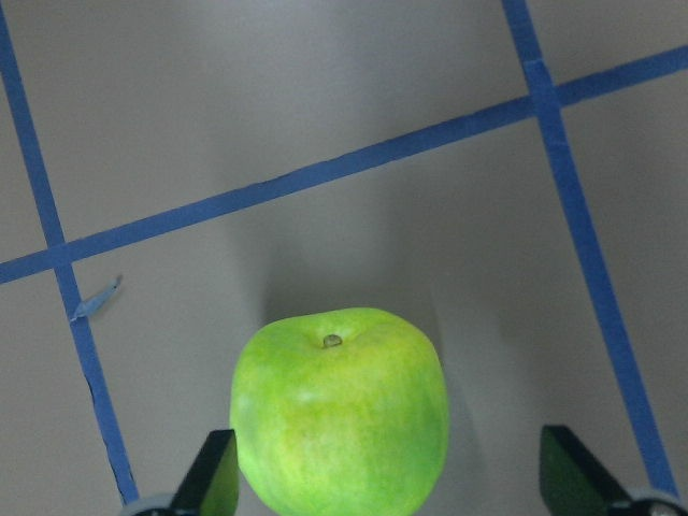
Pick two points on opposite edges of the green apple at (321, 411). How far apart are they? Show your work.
Real size ≈ 7.9 cm
Opposite edges: (230, 411), (447, 411)
Size in the image = 447 - 230 = 217 px
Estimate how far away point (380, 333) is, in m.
0.182
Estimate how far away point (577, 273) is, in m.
0.215
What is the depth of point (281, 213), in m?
0.229
